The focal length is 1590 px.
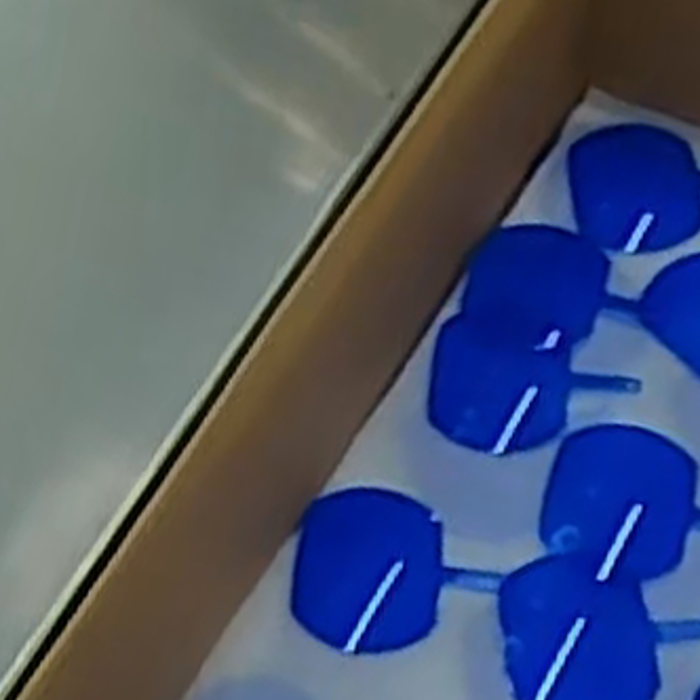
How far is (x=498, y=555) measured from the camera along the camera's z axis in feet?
1.747

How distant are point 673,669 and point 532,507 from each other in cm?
7.1

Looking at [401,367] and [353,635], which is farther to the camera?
[401,367]

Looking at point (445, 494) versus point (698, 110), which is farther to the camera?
point (698, 110)

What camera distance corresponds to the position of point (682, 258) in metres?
0.588

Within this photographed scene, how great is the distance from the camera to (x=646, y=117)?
621 millimetres

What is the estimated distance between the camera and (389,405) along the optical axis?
22.30 inches

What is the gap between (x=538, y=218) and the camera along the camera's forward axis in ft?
2.003

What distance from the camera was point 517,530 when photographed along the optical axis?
537 millimetres

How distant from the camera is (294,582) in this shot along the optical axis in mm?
530

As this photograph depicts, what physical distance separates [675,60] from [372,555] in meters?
0.215

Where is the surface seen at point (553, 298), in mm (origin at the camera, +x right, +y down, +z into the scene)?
(74, -19, 584)

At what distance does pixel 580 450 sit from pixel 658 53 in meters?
0.151

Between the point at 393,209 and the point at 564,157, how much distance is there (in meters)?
0.085

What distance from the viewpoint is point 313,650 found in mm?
516

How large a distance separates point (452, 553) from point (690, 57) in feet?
0.665

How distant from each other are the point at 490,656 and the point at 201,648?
0.311 feet

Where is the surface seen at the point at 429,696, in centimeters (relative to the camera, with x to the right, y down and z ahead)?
(2.5, 11.1, 50.8)

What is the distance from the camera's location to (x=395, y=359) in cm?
57.1

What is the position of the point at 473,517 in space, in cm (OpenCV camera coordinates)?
(4.2, 5.7, 54.0)
